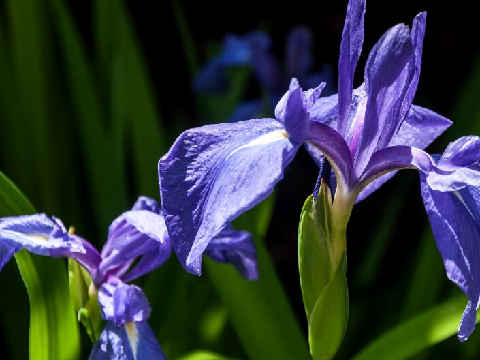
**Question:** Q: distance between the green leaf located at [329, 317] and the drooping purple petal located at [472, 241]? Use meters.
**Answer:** 0.057

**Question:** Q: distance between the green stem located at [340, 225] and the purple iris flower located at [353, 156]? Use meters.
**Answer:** 0.023

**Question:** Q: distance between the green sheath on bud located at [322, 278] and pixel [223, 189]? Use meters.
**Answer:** 0.054

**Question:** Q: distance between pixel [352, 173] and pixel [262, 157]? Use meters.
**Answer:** 0.045

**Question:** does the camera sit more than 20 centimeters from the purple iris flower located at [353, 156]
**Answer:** Yes.

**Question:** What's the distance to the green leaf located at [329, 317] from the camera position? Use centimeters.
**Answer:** 34.7

